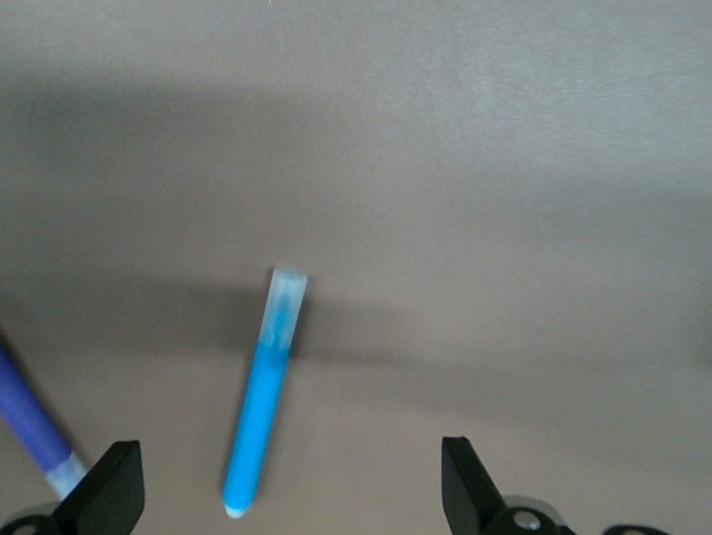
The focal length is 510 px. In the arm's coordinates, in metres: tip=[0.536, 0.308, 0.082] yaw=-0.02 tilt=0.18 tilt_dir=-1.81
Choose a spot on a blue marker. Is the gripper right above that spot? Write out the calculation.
Blue marker: at (287, 292)
Going straight down, the gripper lands at: (308, 339)
Error right in the picture ~ -0.009 m
Error up in the picture ~ 0.026 m
Picture right, in the arm's axes = (cos(yaw), sin(yaw)) = (cos(-0.02), sin(-0.02)) = (1.000, -0.020)
Picture up, in the arm's axes = (-sin(yaw), cos(yaw)) = (0.020, 1.000)
Move = error right * picture right + error up * picture up = -0.009 * (1.000, -0.020) + 0.026 * (0.020, 1.000) = (-0.008, 0.026) m
Target = tip + move = (0.536, 0.308) + (-0.008, 0.026) = (0.528, 0.334) m
Distance to move = sqrt((-0.008)**2 + 0.026**2) = 0.027 m
Lined up (within 0.02 m)? 0.027 >= 0.02, so no
